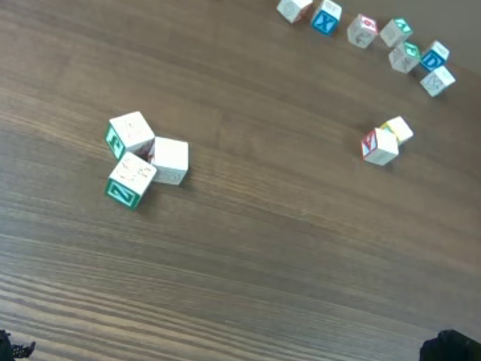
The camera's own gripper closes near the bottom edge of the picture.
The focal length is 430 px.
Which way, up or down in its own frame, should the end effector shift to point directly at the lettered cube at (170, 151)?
Down.
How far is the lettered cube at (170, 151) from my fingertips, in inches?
About 11.6 in.
